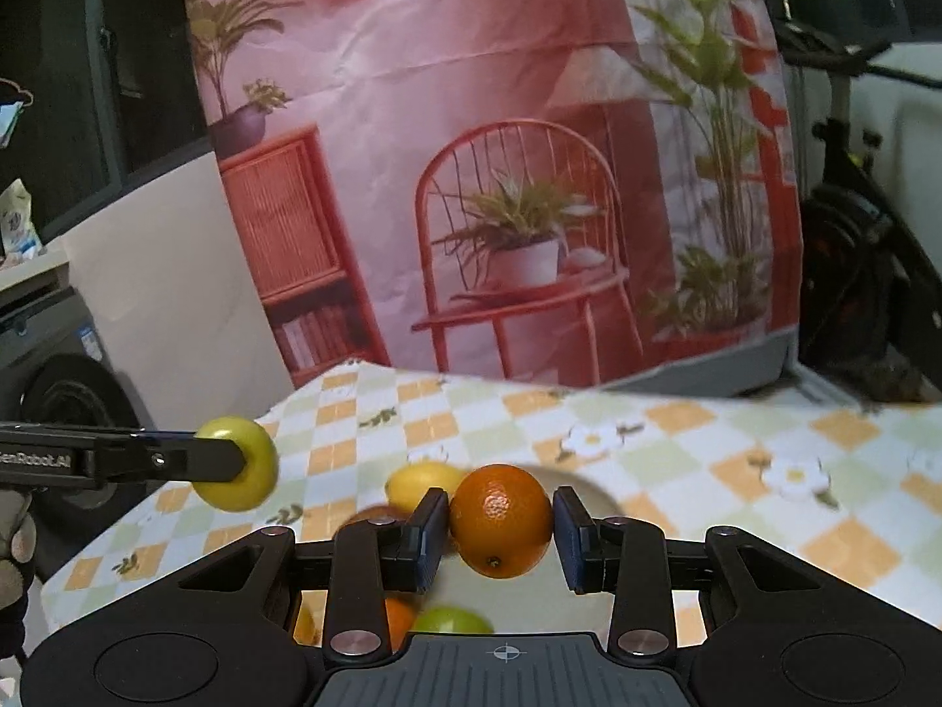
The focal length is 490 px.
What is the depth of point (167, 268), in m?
1.060
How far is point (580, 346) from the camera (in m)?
1.047
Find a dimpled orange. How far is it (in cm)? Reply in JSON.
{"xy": [501, 519], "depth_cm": 13.2}
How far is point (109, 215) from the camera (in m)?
0.955
